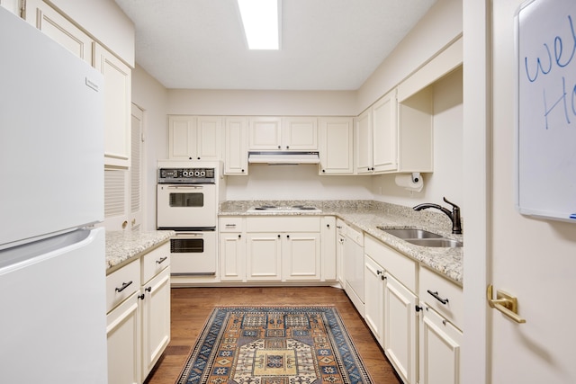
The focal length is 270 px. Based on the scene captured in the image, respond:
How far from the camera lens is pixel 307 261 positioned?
10.8 feet

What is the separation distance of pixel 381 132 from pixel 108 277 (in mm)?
2579

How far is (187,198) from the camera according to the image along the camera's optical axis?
3176 mm

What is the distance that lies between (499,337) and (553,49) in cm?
65

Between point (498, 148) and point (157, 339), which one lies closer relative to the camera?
point (498, 148)

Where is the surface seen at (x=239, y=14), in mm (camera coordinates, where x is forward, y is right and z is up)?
(1908, -339, 1248)

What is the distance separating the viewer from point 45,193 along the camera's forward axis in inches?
21.6

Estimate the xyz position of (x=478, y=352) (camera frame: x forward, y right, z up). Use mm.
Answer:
(728, 511, -430)

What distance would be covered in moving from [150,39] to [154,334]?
2.29 metres

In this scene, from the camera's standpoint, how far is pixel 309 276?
10.7ft

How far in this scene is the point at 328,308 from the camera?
2.72 m

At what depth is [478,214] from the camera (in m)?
0.73

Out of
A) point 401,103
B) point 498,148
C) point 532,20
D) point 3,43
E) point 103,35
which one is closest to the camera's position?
point 3,43

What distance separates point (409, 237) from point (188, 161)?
8.12 feet

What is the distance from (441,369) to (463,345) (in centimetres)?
56

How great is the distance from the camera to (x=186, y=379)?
1.73 metres

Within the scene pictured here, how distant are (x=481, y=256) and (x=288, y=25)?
2.07 m

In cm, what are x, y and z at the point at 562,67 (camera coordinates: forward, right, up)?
(51, 52, 23)

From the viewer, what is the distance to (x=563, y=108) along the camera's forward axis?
0.51m

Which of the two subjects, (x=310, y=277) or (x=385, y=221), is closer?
(x=385, y=221)

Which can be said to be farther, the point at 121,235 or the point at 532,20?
the point at 121,235

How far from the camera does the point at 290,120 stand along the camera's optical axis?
358cm

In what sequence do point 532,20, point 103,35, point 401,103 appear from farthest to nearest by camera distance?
point 401,103 > point 103,35 > point 532,20
